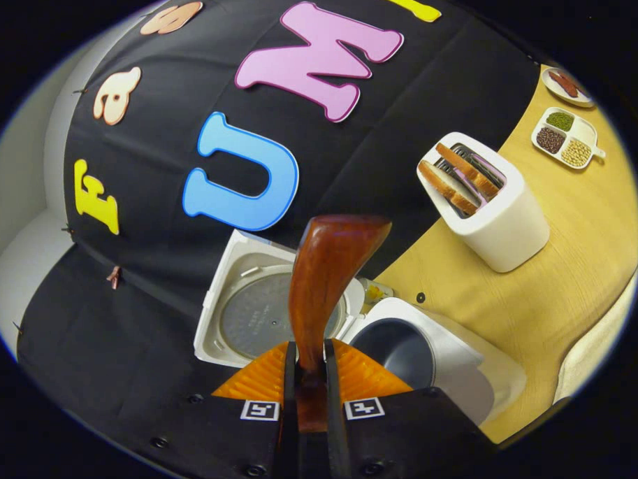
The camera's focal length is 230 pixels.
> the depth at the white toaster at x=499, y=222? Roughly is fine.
Approx. 20 cm.
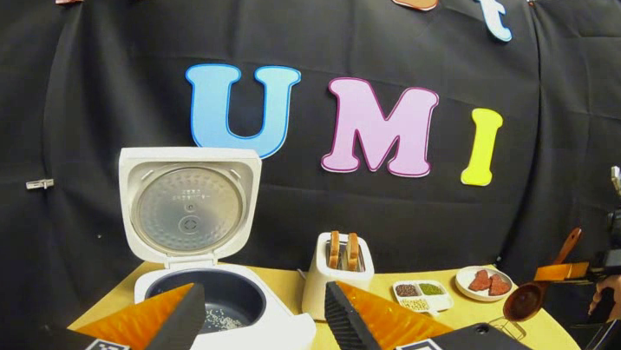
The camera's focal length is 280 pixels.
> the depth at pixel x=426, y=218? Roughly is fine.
Approx. 84 cm.
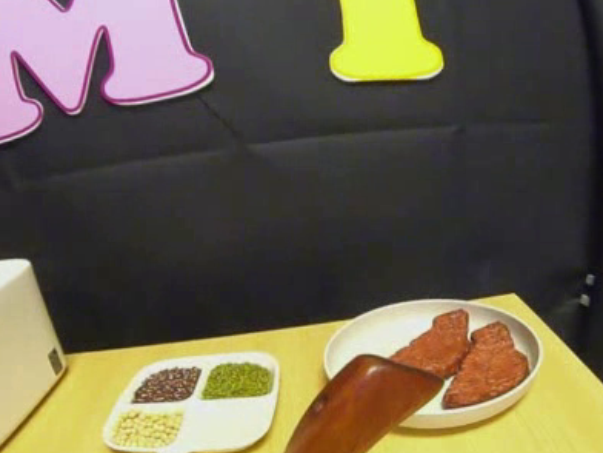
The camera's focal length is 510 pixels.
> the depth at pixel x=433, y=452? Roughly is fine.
Approx. 32 cm.
